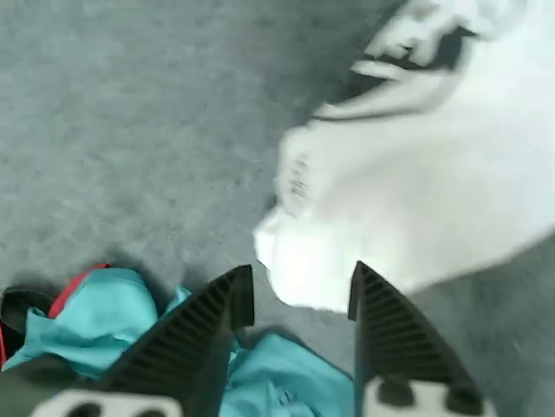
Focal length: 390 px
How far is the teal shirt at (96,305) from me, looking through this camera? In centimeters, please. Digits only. 26.2
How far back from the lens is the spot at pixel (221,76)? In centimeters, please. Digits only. 26.5
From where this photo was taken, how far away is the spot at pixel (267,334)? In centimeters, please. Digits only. 27.2
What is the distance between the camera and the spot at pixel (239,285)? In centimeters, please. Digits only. 12.1
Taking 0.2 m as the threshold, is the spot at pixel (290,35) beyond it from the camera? yes
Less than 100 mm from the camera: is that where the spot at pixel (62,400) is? yes
